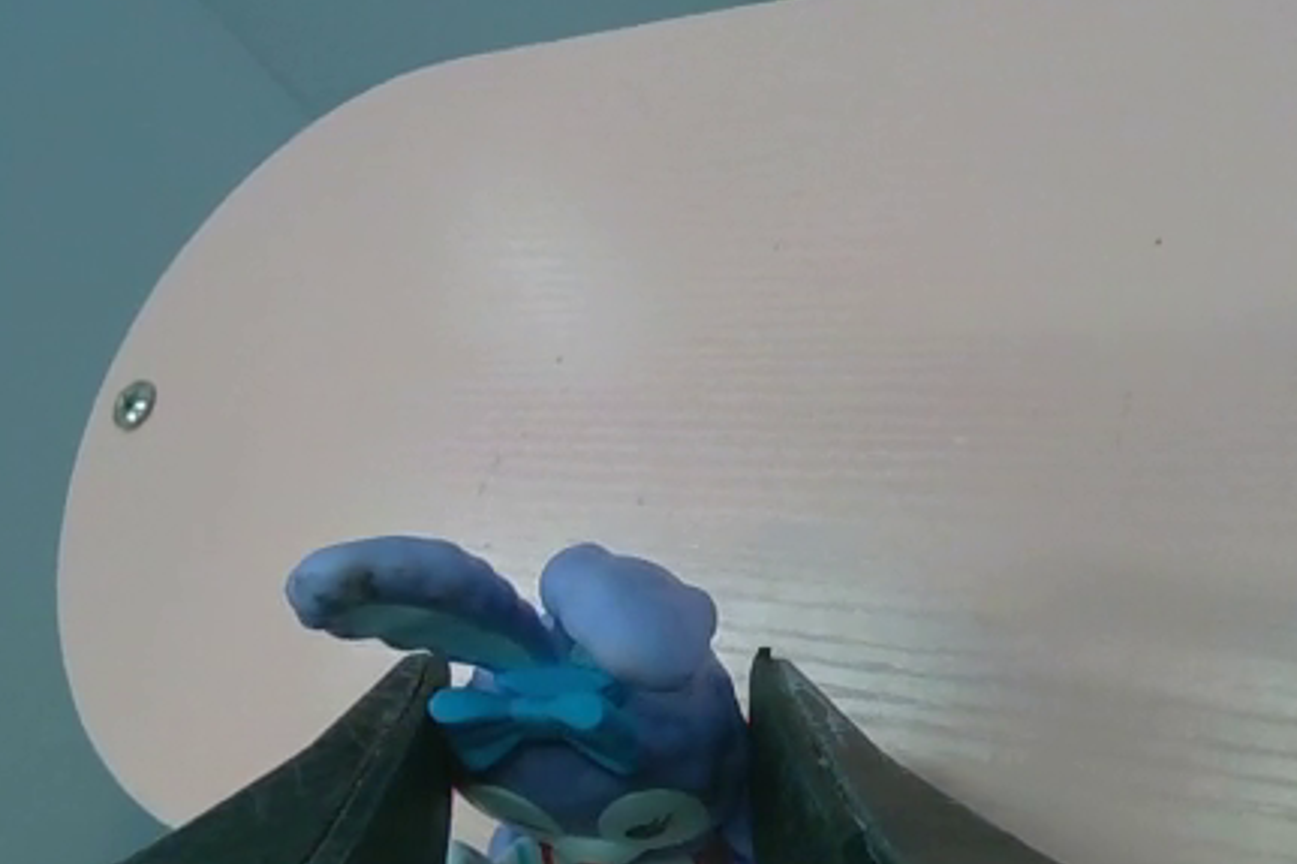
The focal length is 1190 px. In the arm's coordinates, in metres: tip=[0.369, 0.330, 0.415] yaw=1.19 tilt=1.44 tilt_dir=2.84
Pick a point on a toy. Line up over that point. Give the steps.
Toy: pixel (600, 736)
Where the gripper would land: (716, 766)
Offset right in the picture ≈ 0.010 m (measured parallel to the ground, though from here the point appears left of the landing spot)
Offset up in the picture ≈ -0.015 m (measured parallel to the ground, though from here the point appears above the landing spot)
Picture right, in the arm's axes = (cos(yaw), sin(yaw)) = (cos(1.19), sin(1.19)) = (0.372, 0.928)
Picture up, in the arm's axes = (-sin(yaw), cos(yaw)) = (-0.928, 0.372)
Move = offset right · picture right + offset up · picture up = 0.010 · (0.372, 0.928) + (-0.015) · (-0.928, 0.372) = (0.018, 0.004) m
New position = tip + move = (0.369, 0.330) + (0.018, 0.004) = (0.387, 0.334) m
Length of the move = √(0.018² + 0.004²) = 0.018 m
Already lined up (within 0.02 m)? 0.018 < 0.02, so yes
